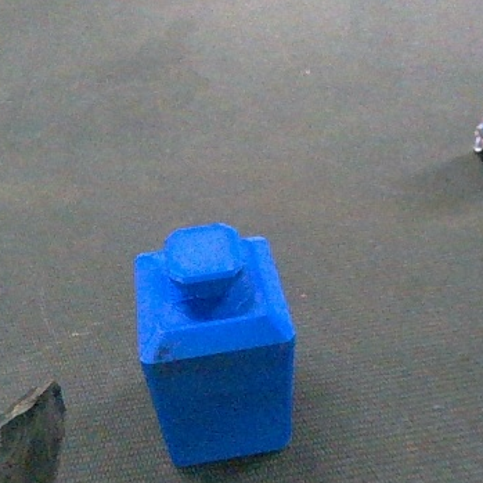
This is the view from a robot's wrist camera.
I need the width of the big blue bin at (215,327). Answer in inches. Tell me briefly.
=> That'd be about 1.8 inches.
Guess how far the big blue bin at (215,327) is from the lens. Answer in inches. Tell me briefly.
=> About 6.3 inches from the camera.
